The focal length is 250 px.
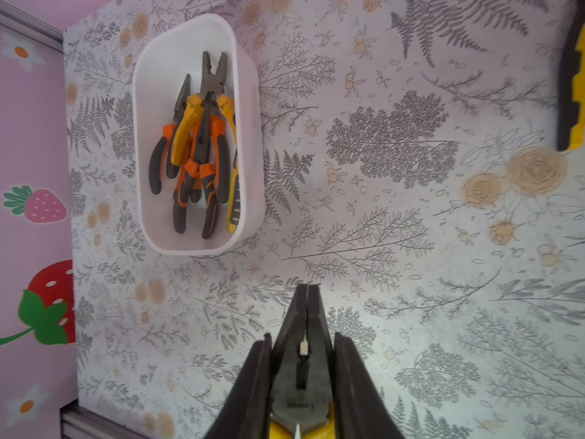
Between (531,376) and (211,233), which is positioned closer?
(531,376)

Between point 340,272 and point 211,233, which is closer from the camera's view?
point 340,272

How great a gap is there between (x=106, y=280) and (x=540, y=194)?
63.8 cm

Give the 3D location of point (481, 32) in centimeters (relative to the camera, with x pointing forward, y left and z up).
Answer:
(22.0, -17.6, 16.2)

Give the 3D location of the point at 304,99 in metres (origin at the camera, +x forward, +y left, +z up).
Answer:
(0.295, -0.015, 0.135)

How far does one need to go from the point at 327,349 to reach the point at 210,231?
0.290 metres

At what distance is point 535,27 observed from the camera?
20.4cm

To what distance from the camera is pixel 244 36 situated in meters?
0.327

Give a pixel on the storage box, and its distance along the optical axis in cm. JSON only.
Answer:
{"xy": [166, 49], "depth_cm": 31.8}

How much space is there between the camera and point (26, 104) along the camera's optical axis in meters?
0.501

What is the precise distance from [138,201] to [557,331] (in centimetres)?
45.4

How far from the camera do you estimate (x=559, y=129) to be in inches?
7.65

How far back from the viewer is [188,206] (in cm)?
36.0

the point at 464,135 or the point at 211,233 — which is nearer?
the point at 464,135

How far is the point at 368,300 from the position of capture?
0.271 metres

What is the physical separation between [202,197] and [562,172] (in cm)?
39.4

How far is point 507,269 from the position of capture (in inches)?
8.59

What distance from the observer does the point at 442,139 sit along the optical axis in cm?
23.6
